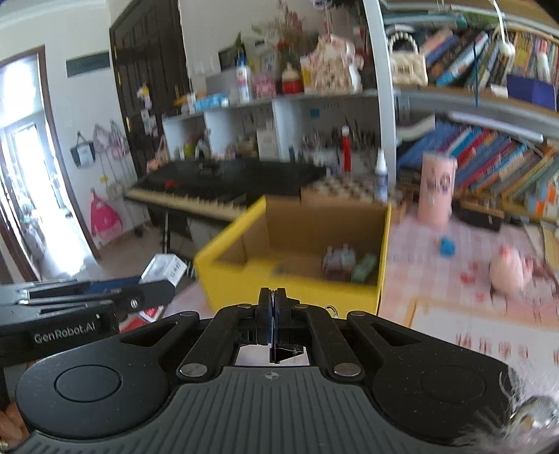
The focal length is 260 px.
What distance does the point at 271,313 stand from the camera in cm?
10.0

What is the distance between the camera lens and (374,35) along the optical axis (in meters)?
0.489

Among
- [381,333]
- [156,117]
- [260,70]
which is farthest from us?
[156,117]

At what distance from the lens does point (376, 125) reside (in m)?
0.864

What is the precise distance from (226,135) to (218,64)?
0.430 meters

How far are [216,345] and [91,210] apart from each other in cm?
259.3

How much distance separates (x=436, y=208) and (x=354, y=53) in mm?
467

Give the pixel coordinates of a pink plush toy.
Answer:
(508, 272)

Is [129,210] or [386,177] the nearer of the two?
[386,177]

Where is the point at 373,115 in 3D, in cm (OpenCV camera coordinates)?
(39.1, -43.6, 85.7)

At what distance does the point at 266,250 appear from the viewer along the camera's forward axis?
0.522 metres

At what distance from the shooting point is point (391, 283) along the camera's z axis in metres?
0.407

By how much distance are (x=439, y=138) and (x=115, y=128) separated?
8.322ft

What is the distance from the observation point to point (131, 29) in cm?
144.6

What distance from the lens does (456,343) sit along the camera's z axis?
0.270 m

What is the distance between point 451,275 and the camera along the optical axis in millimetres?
386

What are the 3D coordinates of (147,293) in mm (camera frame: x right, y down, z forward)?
(-122, 61, 237)

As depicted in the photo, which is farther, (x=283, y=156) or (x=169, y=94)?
(x=169, y=94)
